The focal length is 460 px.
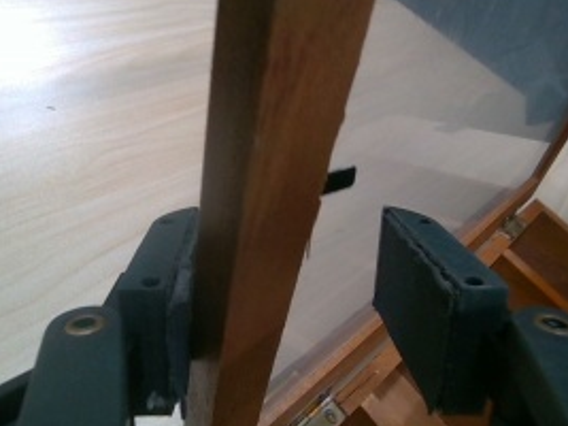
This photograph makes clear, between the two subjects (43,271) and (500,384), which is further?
(43,271)

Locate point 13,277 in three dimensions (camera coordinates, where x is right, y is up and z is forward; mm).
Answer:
(-117, -28, 190)

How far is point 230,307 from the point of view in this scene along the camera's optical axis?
0.066m

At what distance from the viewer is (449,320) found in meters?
0.070

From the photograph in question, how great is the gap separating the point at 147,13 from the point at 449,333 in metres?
0.362

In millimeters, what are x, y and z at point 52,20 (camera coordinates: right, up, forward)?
(-162, 135, 309)

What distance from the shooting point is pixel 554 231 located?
10.54 inches

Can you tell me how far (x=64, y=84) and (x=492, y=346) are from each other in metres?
0.282

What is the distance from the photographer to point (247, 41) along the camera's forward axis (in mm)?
46

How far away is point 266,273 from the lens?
67 mm

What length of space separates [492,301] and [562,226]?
0.233 metres

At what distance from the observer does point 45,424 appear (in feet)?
0.159

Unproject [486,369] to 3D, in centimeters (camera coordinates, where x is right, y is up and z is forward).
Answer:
(3.1, -2.4, 7.3)

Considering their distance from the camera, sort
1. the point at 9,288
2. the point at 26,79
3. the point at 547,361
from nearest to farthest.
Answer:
the point at 547,361 < the point at 9,288 < the point at 26,79

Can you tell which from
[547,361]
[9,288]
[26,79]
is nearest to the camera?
[547,361]

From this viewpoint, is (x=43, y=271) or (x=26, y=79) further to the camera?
(x=26, y=79)

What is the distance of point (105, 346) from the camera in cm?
6.1

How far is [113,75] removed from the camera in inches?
11.69

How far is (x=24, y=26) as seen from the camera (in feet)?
0.964

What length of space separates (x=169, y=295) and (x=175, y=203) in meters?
0.185

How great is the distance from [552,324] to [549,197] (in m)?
0.393

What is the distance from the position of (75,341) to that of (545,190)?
0.437 m

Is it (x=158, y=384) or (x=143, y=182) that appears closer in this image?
(x=158, y=384)
